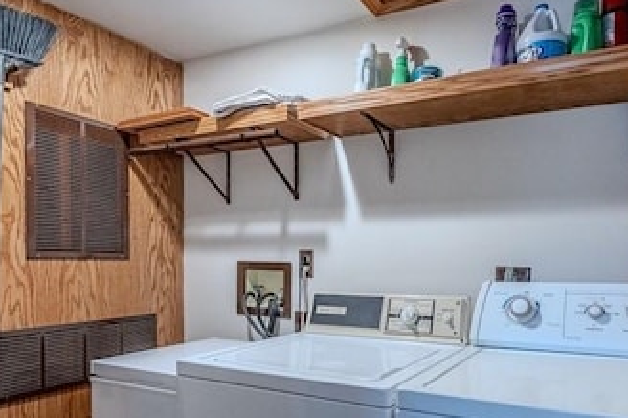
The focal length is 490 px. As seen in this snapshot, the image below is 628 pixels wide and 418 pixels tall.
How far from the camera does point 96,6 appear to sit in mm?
2189

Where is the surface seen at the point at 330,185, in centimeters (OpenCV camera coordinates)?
(8, -9, 212)

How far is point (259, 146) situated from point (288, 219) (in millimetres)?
351

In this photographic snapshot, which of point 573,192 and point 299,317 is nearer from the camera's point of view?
point 573,192

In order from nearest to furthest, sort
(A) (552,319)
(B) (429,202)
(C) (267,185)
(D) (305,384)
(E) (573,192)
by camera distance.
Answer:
(D) (305,384)
(A) (552,319)
(E) (573,192)
(B) (429,202)
(C) (267,185)

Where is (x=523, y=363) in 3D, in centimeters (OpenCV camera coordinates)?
(54, 40, 116)

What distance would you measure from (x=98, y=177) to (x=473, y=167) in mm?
1591

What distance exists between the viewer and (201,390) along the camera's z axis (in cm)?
123

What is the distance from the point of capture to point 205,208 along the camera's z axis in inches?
99.4

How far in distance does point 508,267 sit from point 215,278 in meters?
1.42

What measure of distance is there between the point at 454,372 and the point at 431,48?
1.28 meters

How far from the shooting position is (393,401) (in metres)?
0.95

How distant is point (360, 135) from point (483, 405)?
54.6 inches

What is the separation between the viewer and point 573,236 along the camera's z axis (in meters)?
1.55

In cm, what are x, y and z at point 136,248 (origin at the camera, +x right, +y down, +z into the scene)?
(-80, 20, 239)

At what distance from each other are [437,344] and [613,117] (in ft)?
3.07

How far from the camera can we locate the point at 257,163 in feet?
7.73

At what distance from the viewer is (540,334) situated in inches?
50.9

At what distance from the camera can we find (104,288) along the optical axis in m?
2.25

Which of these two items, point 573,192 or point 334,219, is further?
point 334,219

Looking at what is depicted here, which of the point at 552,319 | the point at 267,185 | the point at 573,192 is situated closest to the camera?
the point at 552,319

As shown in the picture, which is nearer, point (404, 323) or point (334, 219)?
point (404, 323)

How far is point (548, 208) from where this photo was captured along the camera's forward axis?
1609 mm
